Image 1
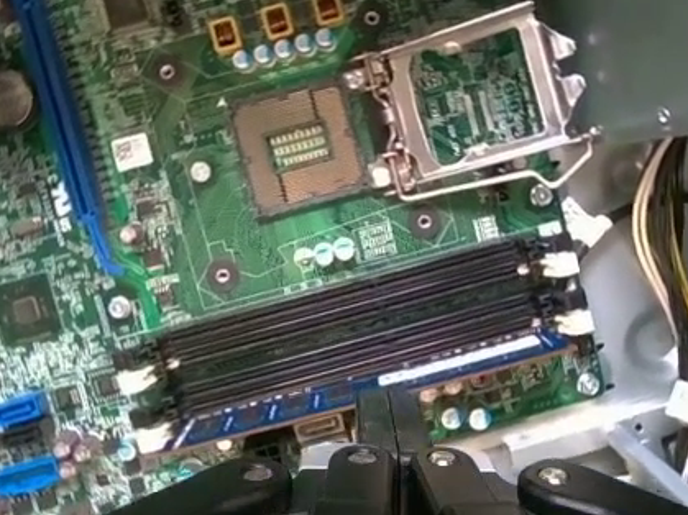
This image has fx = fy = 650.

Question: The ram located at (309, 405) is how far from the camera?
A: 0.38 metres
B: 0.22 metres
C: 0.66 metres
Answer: B: 0.22 metres

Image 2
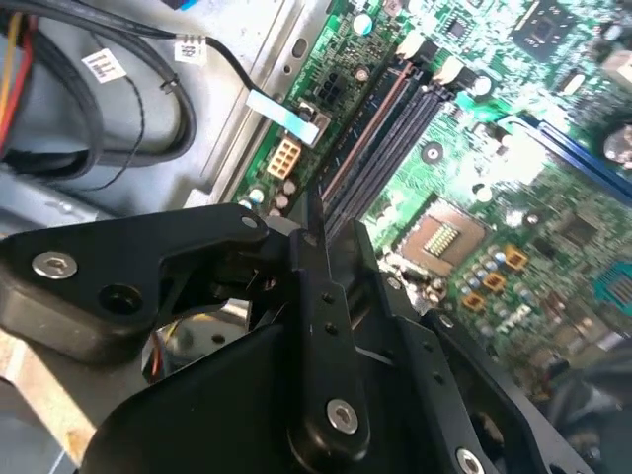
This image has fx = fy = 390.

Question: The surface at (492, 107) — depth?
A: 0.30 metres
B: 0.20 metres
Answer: B: 0.20 metres

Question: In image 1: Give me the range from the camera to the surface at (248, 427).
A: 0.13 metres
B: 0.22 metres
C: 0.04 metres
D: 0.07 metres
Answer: B: 0.22 metres

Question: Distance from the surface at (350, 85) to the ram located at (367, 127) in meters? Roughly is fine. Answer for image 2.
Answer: 0.03 metres

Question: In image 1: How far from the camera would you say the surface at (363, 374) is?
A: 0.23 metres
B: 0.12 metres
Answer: A: 0.23 metres

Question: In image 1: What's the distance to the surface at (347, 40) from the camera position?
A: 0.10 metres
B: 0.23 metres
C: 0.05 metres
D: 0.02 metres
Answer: B: 0.23 metres

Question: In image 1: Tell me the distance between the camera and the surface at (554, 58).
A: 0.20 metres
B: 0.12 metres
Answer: A: 0.20 metres

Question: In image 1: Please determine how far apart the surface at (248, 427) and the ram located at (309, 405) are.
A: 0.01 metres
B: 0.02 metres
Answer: B: 0.02 metres

